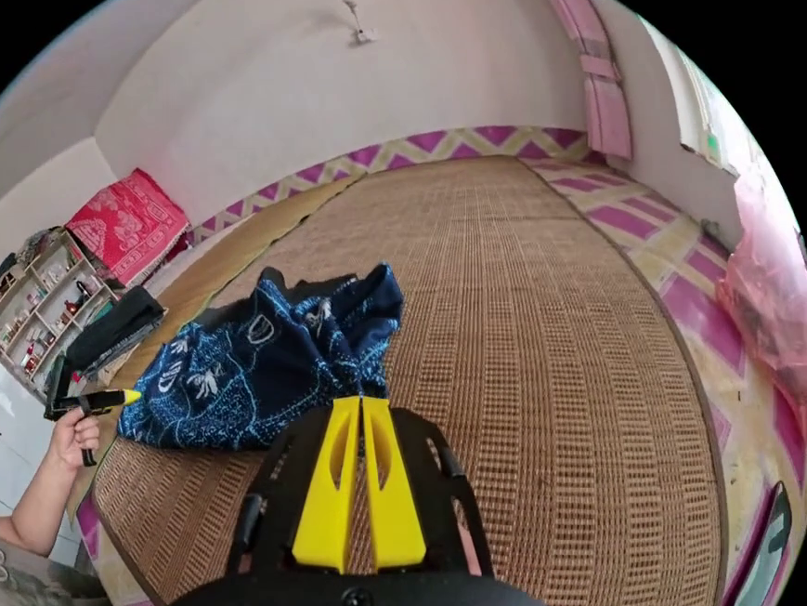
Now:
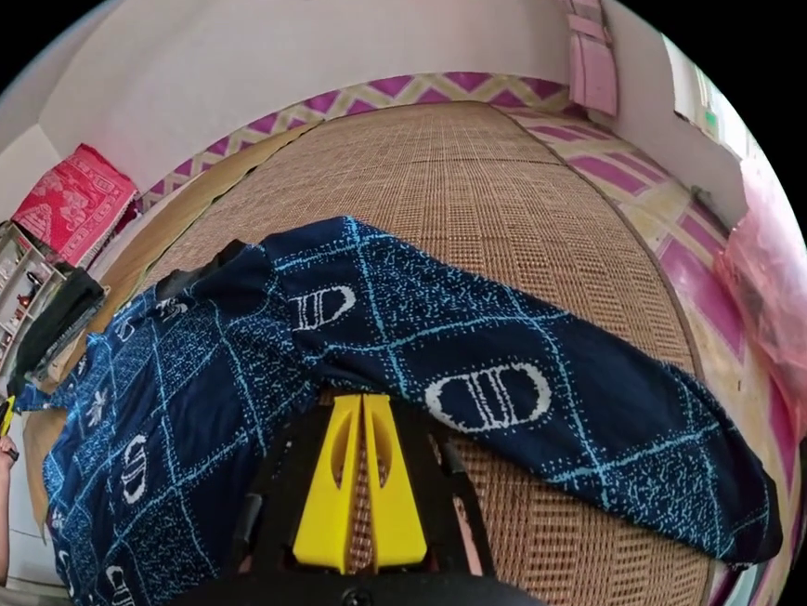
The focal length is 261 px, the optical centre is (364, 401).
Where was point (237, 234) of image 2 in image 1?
[301, 276]
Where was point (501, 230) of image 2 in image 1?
[526, 282]
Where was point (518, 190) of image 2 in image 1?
[541, 245]
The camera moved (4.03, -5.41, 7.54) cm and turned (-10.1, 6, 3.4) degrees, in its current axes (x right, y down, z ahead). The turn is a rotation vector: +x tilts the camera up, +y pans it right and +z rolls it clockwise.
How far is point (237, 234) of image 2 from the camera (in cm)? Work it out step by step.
Same point in image 1: (301, 276)
Lens distortion: too large to triangulate
Depth by eye ~ 56.8 cm
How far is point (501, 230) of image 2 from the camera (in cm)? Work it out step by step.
Same point in image 1: (526, 282)
Lens distortion: too large to triangulate
Depth by eye ~ 32.9 cm
